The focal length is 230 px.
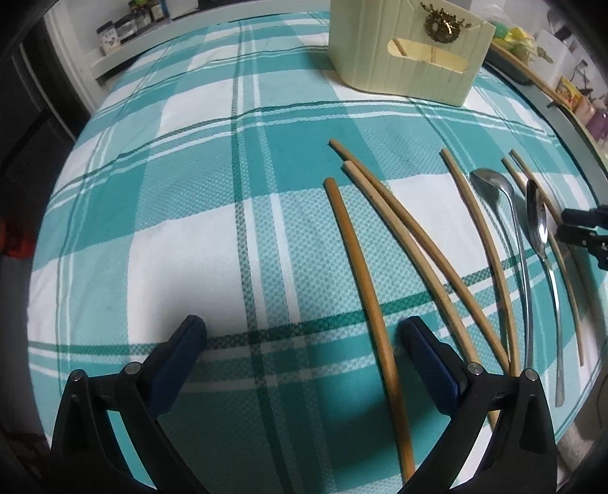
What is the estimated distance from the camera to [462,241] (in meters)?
0.12

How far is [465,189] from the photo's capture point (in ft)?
0.44

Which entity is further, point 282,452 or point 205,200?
point 205,200

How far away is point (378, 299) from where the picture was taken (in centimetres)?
11.3

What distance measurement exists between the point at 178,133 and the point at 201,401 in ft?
0.66

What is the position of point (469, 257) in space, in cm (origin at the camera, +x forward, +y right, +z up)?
(12.0, 10.5, -0.3)

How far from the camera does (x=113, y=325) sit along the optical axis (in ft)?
0.35

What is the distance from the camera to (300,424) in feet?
0.29

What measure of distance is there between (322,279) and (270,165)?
83 millimetres

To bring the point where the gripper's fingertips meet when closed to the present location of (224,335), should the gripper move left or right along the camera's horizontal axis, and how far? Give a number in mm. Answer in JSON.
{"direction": "left", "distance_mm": 38}

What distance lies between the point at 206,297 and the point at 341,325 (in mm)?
70

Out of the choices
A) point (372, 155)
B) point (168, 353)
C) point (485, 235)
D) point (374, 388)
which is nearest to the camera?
point (168, 353)

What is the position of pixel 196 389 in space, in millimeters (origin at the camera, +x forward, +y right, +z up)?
(96, -54, -70)

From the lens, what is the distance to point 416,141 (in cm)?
15.8

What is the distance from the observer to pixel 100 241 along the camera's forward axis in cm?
12.8

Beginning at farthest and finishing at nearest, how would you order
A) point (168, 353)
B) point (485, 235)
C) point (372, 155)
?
point (372, 155)
point (485, 235)
point (168, 353)

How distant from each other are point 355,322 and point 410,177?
0.342 feet

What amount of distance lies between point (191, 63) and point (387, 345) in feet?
1.37

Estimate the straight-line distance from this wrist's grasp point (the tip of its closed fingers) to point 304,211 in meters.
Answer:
0.06

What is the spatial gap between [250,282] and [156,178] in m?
0.11

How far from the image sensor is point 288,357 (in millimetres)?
103

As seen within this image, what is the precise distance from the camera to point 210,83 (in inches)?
7.96

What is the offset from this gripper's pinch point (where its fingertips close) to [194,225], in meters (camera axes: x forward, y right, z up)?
(0.000, -0.064, 0.051)

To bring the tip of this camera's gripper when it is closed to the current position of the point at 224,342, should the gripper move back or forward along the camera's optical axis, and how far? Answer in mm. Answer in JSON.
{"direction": "back", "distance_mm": 25}

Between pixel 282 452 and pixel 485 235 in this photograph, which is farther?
pixel 485 235

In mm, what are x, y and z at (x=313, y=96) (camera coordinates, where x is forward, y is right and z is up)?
(181, 10, 142)

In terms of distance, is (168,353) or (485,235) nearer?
(168,353)
